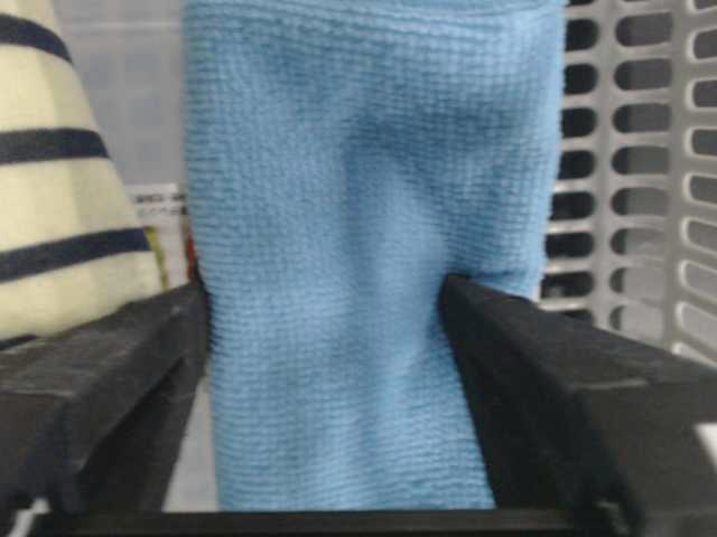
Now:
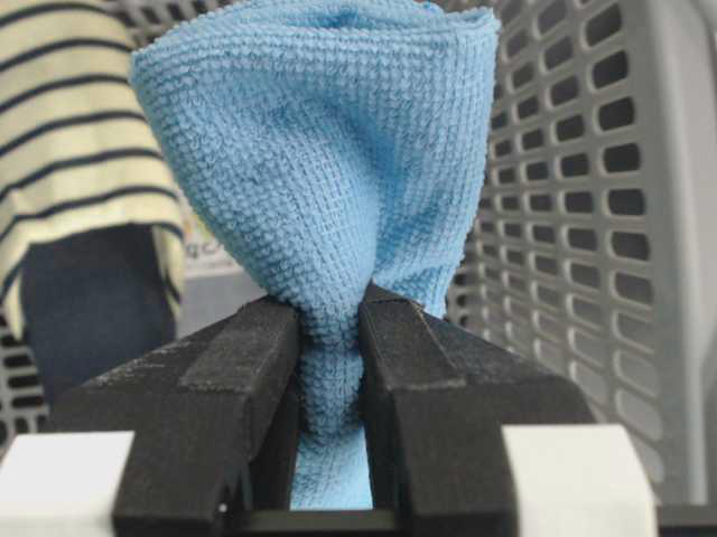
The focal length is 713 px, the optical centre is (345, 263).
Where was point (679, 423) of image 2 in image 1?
out of view
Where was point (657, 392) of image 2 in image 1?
out of view
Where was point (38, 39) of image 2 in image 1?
out of view
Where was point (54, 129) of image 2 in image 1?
out of view
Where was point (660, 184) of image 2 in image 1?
out of view
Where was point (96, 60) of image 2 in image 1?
out of view
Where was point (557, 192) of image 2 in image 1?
out of view
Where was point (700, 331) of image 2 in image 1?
out of view
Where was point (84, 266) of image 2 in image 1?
out of view
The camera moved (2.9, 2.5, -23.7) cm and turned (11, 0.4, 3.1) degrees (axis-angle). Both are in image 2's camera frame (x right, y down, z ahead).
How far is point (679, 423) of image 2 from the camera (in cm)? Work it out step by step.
Same point in image 1: out of view, so can't triangulate
Depth by eye: about 26.0 cm
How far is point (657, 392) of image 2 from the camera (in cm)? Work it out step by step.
Same point in image 1: out of view, so can't triangulate
Depth by eye: about 27.1 cm
